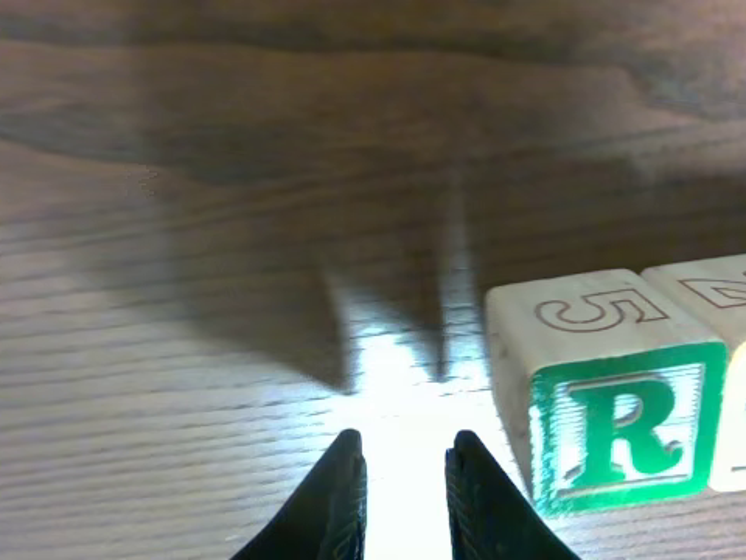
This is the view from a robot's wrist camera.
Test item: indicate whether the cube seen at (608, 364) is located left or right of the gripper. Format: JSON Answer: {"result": "right"}
